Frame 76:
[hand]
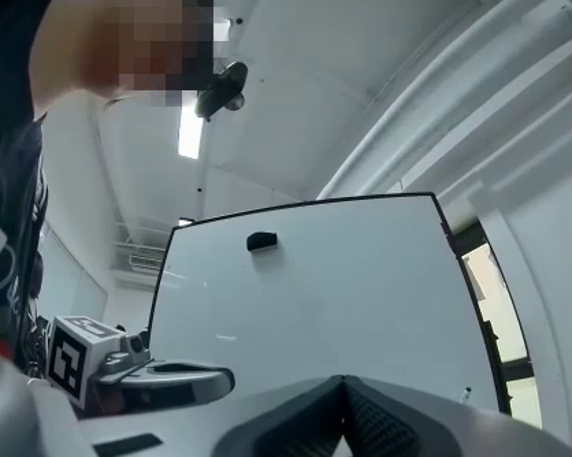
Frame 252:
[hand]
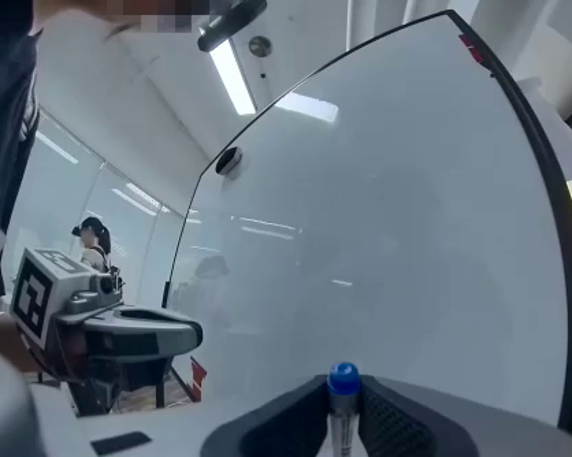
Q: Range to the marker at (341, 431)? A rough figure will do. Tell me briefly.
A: I'd say 8 centimeters.
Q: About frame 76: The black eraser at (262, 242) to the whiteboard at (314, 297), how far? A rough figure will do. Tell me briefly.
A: Estimated: 28 centimeters.
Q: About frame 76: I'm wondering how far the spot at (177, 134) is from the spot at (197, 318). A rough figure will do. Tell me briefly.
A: 250 centimeters
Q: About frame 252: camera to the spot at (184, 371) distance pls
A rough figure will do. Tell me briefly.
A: Depth: 51 centimeters.
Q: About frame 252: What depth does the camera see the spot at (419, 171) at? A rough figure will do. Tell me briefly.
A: 20 centimeters, roughly.
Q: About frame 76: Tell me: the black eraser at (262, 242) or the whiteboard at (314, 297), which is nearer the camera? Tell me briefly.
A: Pretty sure it's the whiteboard.
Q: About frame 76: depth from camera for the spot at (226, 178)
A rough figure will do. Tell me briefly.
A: That's 290 centimeters.
